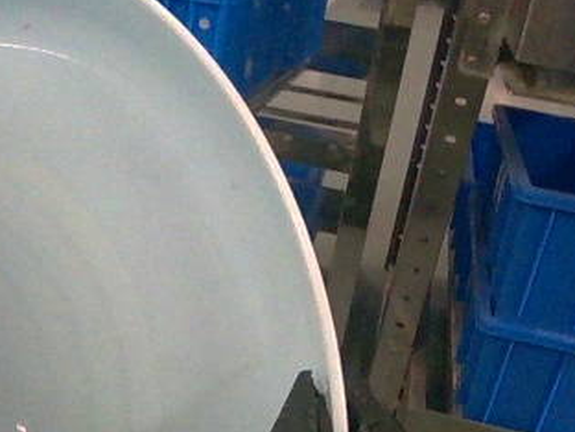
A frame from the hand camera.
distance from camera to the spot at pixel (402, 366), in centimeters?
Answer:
About 113.1cm.
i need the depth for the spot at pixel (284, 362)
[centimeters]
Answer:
Roughly 10.5cm from the viewpoint.
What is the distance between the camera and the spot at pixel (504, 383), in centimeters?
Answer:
About 96.1cm.
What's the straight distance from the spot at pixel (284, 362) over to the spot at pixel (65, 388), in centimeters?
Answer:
Looks like 4.2cm.
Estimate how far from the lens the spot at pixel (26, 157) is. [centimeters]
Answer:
The camera is 13.1cm from the spot at pixel (26, 157).
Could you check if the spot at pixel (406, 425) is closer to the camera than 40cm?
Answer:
Nope.
